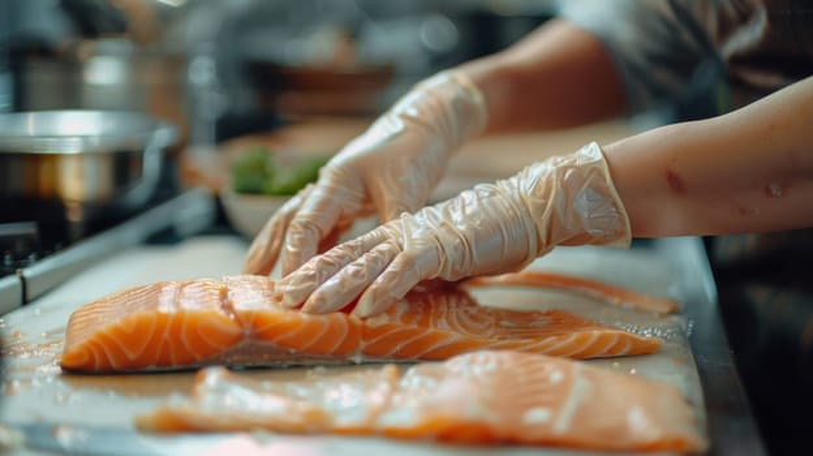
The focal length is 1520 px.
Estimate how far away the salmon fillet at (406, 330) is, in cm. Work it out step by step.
Endpoints: (67, 327), (674, 312)
Actual size ≈ 36.9 cm
Size in pixels = √((674 − 67)² + (327 − 312)²) = 607 px
Distance from the camera = focal length × actual size / size in pixels = 1520 × 36.9 / 607 = 92.4 cm
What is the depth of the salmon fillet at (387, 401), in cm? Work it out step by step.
Endpoints: (136, 419), (706, 444)
Actual size ≈ 31.3 cm
Size in pixels = √((706 − 136)² + (444 − 419)²) = 571 px
Distance from the camera = focal length × actual size / size in pixels = 1520 × 31.3 / 571 = 83.3 cm
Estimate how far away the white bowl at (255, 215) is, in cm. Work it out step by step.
Endpoints: (221, 189), (286, 201)
Actual size ≈ 5.3 cm
Size in pixels = √((286 − 221)² + (201 − 189)²) = 66 px
Distance from the camera = focal length × actual size / size in pixels = 1520 × 5.3 / 66 = 122.1 cm
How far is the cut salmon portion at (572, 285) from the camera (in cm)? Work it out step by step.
Endpoints: (472, 279), (678, 309)
Actual size ≈ 15.0 cm
Size in pixels = √((678 − 472)² + (309 − 279)²) = 208 px
Distance from the camera = focal length × actual size / size in pixels = 1520 × 15.0 / 208 = 109.6 cm
